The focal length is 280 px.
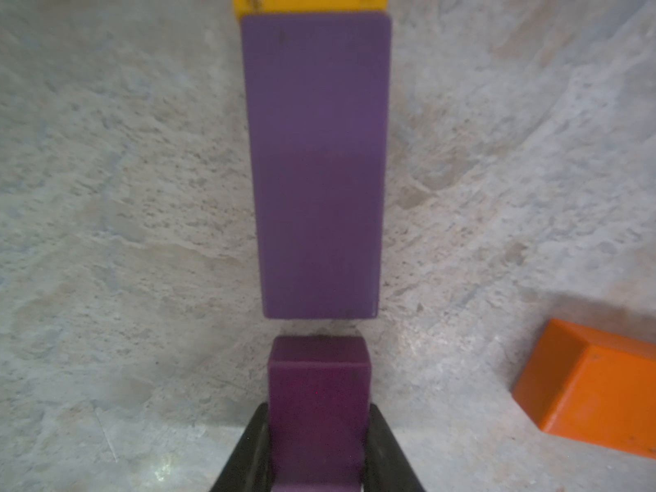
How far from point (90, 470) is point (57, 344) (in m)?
0.051

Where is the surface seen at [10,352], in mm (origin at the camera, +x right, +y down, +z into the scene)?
(-102, 32, 84)

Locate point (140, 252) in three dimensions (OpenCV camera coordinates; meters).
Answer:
(-0.053, 0.002, 0.077)

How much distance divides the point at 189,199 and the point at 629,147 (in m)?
0.113

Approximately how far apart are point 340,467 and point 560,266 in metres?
0.084

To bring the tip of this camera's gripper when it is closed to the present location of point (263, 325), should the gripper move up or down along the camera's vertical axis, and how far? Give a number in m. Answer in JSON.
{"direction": "up", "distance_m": 0.032}

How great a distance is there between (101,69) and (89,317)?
2.54 inches

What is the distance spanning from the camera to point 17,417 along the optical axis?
0.294 ft

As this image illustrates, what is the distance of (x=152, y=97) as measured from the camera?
6.8 centimetres

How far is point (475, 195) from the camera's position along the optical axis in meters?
0.074

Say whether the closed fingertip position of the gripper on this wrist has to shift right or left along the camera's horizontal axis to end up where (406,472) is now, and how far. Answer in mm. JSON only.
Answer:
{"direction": "right", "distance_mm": 20}

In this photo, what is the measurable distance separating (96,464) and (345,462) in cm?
9.3

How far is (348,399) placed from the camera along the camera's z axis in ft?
0.247

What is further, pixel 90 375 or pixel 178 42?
pixel 90 375

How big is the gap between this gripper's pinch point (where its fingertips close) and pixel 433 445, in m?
0.040

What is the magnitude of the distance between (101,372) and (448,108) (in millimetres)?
125

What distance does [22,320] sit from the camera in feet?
0.266

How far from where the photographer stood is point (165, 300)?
0.263 feet

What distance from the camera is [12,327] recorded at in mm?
82

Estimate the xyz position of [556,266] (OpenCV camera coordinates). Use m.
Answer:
(0.065, 0.006, 0.080)

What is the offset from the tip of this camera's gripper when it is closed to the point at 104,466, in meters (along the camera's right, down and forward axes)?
(-0.080, 0.021, 0.002)

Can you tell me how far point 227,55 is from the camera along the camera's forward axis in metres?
0.066

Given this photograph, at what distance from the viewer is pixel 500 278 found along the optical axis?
0.263ft
